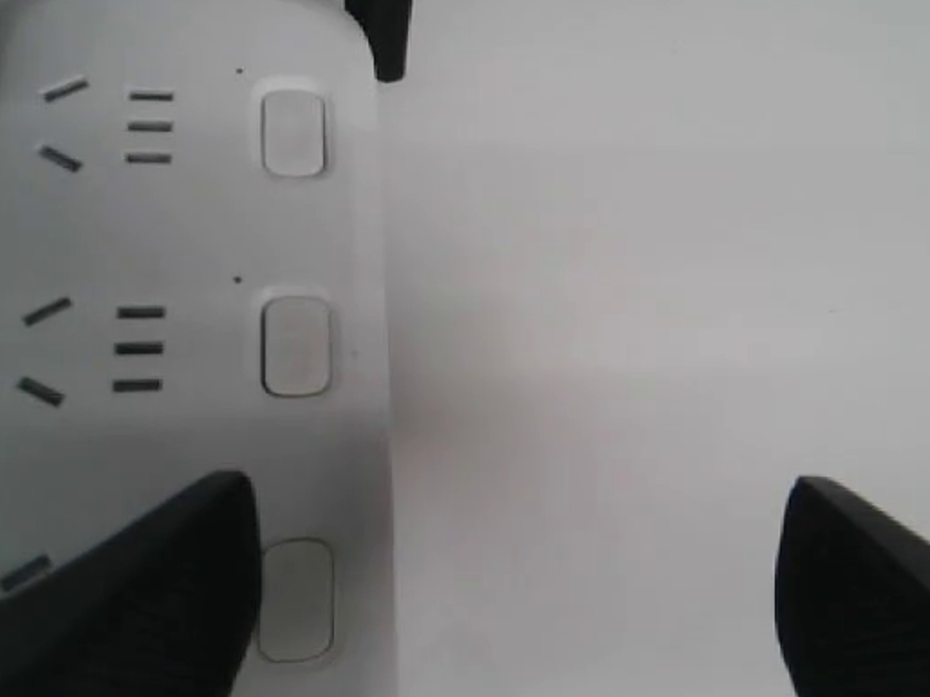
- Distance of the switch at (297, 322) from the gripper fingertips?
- 63mm.
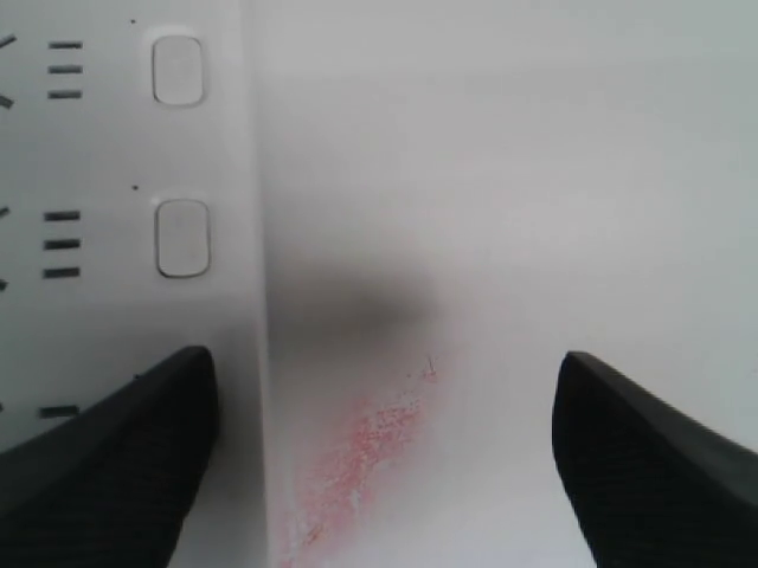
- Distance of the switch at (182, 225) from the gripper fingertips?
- 62mm.
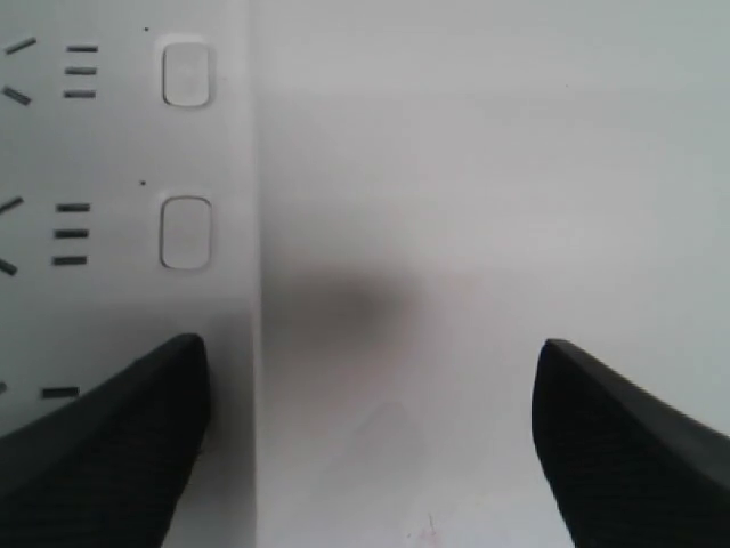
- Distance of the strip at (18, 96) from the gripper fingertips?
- 105mm.
